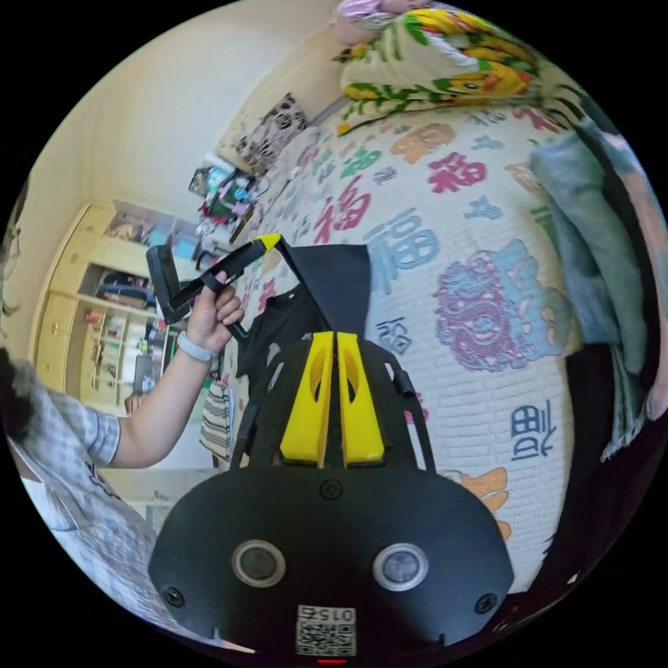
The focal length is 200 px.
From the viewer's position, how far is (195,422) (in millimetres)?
1822

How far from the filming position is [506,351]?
14.6 centimetres

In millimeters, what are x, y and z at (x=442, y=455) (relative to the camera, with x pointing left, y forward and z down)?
(-117, 165, 124)

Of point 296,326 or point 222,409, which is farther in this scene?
point 222,409

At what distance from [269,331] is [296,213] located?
405mm

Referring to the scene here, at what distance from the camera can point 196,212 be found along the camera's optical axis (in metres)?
1.463

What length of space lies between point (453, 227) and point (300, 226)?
43.3 centimetres

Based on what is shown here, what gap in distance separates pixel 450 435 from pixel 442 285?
0.550ft

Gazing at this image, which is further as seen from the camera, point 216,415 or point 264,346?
point 216,415

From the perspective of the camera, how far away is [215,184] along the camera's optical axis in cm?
103.2

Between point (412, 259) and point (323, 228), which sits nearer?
point (412, 259)

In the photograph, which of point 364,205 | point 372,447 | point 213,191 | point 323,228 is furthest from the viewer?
point 213,191

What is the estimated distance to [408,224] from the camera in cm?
25.3

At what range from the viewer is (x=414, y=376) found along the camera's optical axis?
0.212 meters

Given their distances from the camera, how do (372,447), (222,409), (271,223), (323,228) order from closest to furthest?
(372,447), (323,228), (222,409), (271,223)

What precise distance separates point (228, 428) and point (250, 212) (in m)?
1.335

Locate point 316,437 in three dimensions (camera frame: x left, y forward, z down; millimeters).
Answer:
(6, 62, 34)

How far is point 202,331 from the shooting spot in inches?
10.50

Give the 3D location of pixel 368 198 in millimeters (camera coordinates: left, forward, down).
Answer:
(-71, 326, -274)

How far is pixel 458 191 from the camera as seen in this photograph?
0.654 ft

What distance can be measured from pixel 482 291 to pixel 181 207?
2410 millimetres

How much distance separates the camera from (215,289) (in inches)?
9.45

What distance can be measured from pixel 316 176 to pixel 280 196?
347mm
